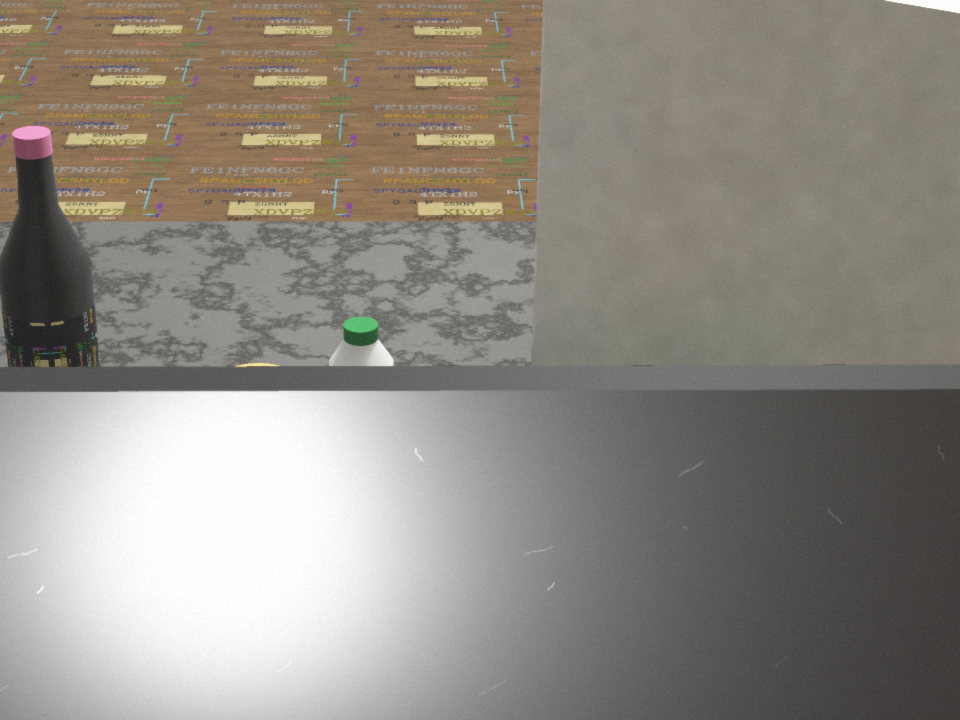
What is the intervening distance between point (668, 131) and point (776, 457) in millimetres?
777

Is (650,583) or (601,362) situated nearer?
(650,583)

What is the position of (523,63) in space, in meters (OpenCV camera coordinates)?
(0.109, -0.745, 4.812)

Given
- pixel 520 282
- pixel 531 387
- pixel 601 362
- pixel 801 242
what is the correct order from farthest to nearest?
1. pixel 520 282
2. pixel 601 362
3. pixel 801 242
4. pixel 531 387

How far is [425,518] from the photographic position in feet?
2.446

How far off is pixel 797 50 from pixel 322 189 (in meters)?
2.731

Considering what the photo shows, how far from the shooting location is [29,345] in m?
1.576

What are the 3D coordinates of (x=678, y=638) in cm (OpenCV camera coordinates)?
(8.1, 11.3, 77.7)

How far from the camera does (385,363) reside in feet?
5.399

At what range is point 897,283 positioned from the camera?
1439 mm

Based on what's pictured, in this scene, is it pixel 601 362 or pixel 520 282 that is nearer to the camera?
pixel 601 362

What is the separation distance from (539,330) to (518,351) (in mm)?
235

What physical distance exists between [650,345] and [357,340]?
25.1 centimetres

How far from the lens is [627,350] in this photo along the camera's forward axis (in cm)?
158.8

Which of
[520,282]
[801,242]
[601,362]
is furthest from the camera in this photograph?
[520,282]

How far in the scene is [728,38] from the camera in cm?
142.8

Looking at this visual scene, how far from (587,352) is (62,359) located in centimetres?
43.6

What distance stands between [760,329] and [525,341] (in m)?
0.404

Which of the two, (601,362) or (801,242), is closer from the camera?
(801,242)

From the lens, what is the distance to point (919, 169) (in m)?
1.393

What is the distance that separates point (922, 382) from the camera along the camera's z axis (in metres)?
0.732

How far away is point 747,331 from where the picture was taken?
1.522 m

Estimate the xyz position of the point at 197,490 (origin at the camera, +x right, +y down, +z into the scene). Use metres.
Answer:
(-0.109, 0.050, 0.736)
